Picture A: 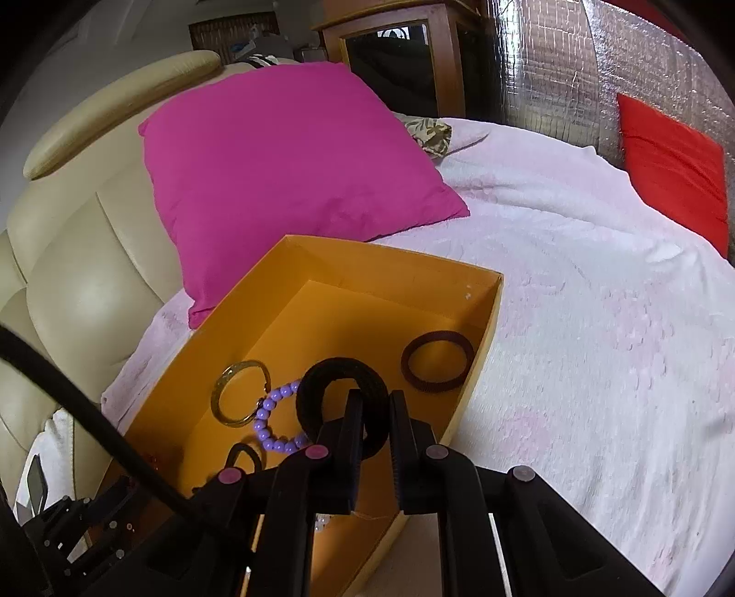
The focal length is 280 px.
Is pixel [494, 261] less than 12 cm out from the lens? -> Nope.
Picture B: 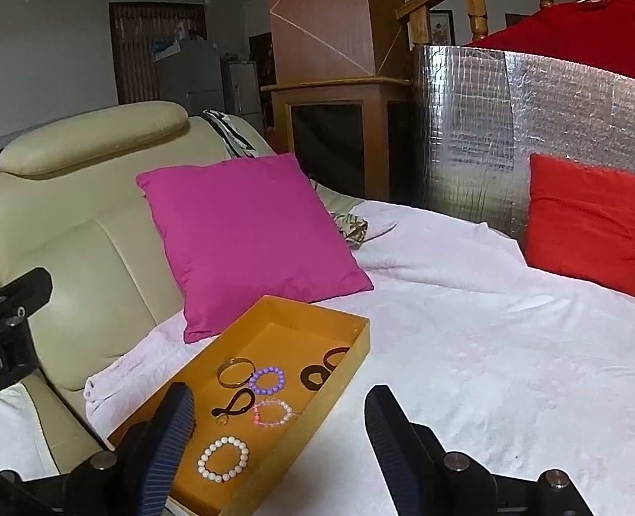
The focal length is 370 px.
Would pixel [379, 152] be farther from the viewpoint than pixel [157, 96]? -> Nope.
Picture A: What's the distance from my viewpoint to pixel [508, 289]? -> I'd estimate 24.8 cm.
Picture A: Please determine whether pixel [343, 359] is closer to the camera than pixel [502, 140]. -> Yep.
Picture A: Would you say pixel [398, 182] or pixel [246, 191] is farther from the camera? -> The more distant is pixel [398, 182].
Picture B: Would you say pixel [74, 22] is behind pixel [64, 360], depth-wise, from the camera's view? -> Yep.
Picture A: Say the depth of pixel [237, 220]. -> Roughly 25.2 cm.
